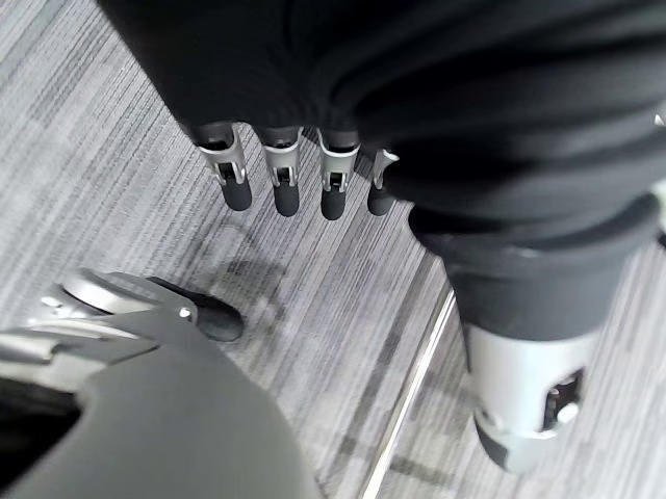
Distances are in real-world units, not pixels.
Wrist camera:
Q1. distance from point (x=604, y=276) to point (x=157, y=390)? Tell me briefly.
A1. Around 0.143 m.

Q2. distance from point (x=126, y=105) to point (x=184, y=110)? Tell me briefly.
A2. Around 0.571 m.

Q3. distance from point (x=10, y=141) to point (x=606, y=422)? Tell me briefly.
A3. Around 1.482 m.

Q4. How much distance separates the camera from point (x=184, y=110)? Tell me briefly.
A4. 0.094 m.

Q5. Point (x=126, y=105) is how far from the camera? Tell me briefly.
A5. 0.527 m from the camera.

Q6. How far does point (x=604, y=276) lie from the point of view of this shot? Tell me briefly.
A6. Somewhere near 0.057 m.

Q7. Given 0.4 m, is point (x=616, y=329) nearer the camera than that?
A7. no

